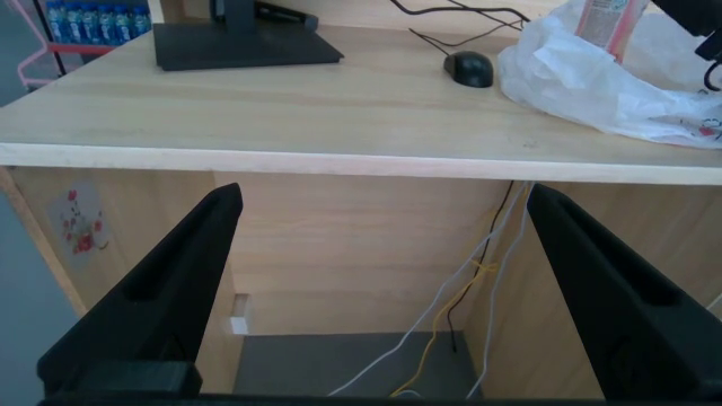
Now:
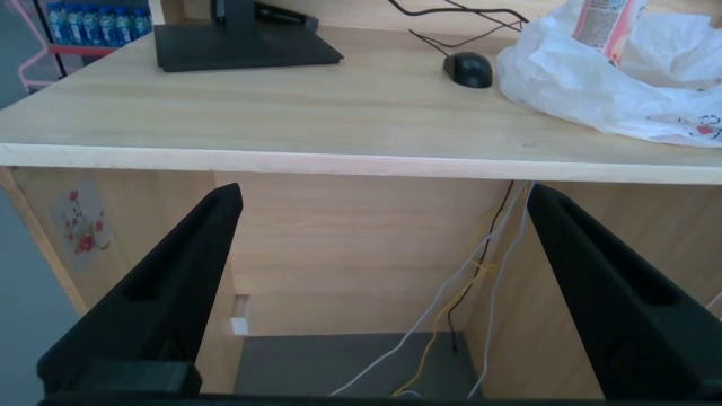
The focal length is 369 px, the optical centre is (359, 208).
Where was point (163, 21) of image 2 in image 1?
[162, 20]
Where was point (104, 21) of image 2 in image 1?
[103, 20]
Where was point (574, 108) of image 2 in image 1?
[576, 108]
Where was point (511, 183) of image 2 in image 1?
[511, 183]
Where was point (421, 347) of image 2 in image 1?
[421, 347]
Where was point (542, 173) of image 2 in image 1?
[542, 173]
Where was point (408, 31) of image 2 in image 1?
[409, 29]
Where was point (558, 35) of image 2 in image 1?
[563, 33]
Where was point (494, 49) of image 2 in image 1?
[495, 48]
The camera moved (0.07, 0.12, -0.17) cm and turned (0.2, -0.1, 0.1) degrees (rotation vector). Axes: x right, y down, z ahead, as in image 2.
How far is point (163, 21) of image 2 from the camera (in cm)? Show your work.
Match in image 1: (162, 20)
Lens distortion: small
With the camera's turn undone = (162, 20) rotated by (-0.2, 0.1, -0.1) degrees = (163, 22)
Parallax in y = 22 - 21 = 1 px, too small to triangulate
Estimated depth ~ 56.1 cm
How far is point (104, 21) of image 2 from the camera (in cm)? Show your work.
Match in image 1: (103, 20)
Lens distortion: small
With the camera's turn undone = (103, 20) rotated by (-0.2, 0.1, -0.1) degrees = (104, 22)
Parallax in y = 22 - 21 = 1 px, too small to triangulate
Estimated depth ~ 122.0 cm
